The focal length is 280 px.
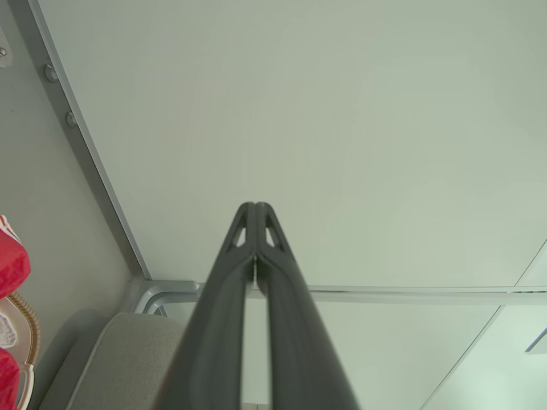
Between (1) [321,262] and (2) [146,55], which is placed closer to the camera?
(2) [146,55]

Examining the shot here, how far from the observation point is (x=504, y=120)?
0.56 m

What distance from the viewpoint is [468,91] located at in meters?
0.53

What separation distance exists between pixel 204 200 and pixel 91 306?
0.43m

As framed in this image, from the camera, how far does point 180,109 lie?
22.01 inches

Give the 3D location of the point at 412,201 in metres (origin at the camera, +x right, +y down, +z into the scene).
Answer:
(0.328, -0.010, 0.687)

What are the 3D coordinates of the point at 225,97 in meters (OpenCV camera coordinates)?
(-0.095, -0.217, 0.545)

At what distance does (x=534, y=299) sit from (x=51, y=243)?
4.345ft

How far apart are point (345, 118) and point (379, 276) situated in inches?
20.50

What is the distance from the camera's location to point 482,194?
0.66m

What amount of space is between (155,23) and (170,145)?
241mm

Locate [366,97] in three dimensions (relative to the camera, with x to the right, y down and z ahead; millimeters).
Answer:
(177, -207, 541)

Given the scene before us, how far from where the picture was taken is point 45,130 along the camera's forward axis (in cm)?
55.8

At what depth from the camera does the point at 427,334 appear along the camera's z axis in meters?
1.03

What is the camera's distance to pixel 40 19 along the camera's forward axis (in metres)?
0.45

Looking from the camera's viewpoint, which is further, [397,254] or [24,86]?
[397,254]

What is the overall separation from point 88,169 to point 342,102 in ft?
2.16

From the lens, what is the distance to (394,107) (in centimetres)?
55.0

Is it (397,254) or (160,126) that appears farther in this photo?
(397,254)

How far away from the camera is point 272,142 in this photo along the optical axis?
604 millimetres

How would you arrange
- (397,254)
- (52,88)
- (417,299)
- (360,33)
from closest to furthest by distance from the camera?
(360,33) → (52,88) → (397,254) → (417,299)

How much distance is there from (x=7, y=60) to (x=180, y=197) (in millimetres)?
424

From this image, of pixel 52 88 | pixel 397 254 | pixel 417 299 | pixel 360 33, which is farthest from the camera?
pixel 417 299
